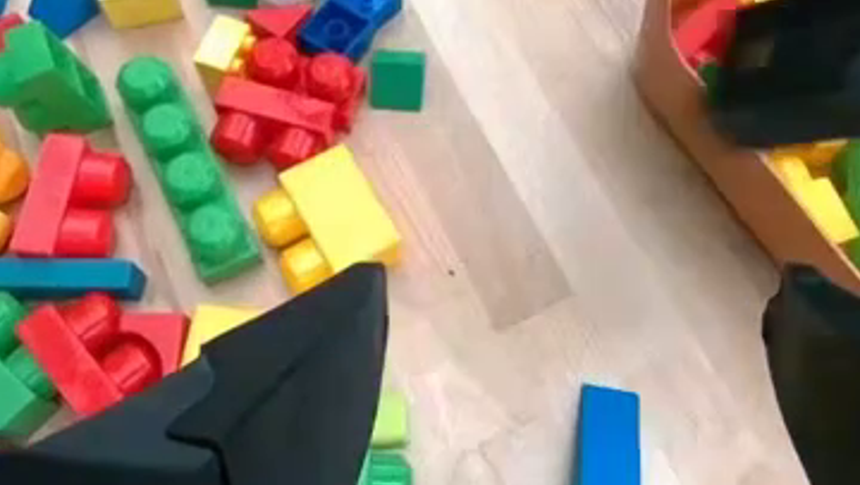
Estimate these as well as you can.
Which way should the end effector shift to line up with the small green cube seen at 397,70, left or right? Looks like left.
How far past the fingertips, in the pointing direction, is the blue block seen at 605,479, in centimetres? 18.8 cm forward.
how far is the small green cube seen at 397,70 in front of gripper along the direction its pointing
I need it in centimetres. 34.2 cm forward.
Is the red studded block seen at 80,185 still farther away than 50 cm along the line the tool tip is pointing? no
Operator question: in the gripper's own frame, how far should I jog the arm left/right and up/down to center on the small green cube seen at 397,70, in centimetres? To center the small green cube seen at 397,70 on the tool axis, the gripper moves 7.6 cm left and 5.5 cm down.
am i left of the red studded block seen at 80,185 no
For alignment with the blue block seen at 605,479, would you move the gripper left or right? I'm going with right.
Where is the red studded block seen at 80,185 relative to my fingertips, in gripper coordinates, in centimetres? Shift 22.6 cm left, 9.2 cm down and 25.8 cm forward.
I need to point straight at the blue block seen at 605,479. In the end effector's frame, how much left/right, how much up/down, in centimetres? The in-plane displacement from the gripper axis to the blue block seen at 605,479 amounts to 3.4 cm right and 21.1 cm down.
